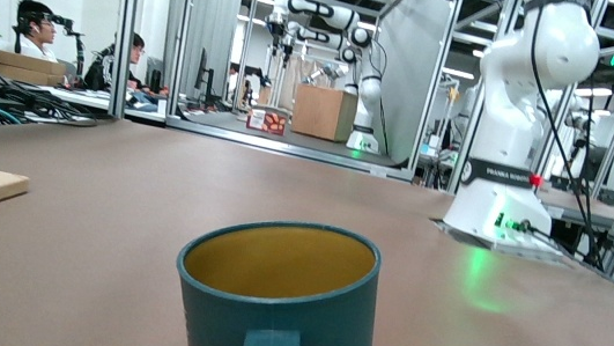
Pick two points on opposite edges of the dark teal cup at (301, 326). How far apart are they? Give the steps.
Physical span ≈ 6.5 cm
Opposite edges: (186, 326), (372, 326)
Apparent span = 372 − 186 = 186 px
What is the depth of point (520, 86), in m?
0.805
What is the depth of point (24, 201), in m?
0.504
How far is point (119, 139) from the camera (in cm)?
110.6
